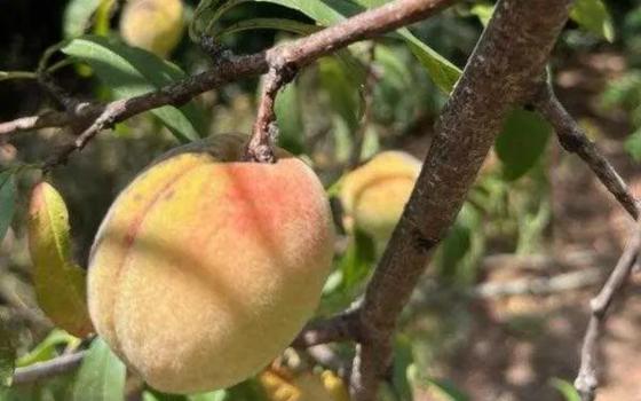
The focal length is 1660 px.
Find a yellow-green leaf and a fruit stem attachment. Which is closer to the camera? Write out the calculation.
Yellow-green leaf: at (56, 262), depth ≈ 48.0 cm
Fruit stem attachment: at (268, 113), depth ≈ 42.0 cm
Compare the depths: 42.0 < 48.0
Closer: fruit stem attachment
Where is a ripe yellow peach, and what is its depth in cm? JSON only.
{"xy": [210, 265], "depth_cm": 40.1}
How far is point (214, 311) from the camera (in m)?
0.41
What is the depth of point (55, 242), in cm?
47.6
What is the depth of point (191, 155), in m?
0.43
